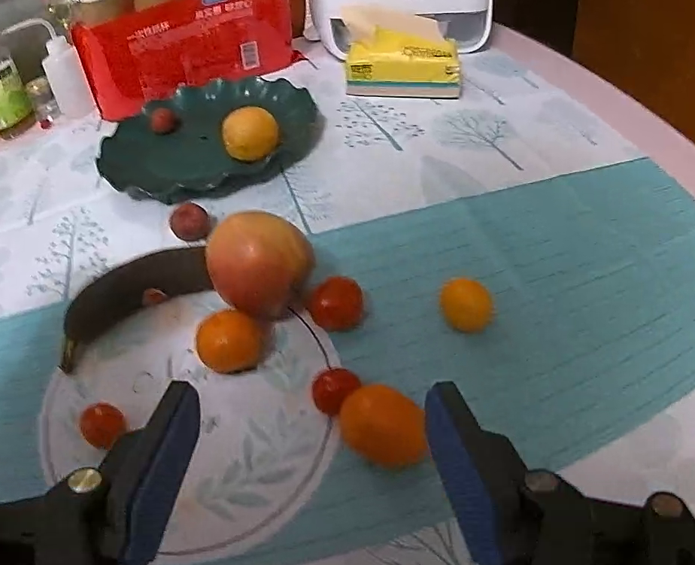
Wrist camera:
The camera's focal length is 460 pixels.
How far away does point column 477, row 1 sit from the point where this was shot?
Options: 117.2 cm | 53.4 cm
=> 53.4 cm
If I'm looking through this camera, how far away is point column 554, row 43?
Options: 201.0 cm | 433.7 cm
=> 201.0 cm
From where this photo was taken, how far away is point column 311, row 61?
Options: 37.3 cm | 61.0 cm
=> 61.0 cm
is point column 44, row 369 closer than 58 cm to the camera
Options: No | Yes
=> Yes
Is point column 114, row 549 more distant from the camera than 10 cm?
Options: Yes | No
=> No
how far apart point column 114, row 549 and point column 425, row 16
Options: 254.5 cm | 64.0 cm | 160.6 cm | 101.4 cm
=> 64.0 cm
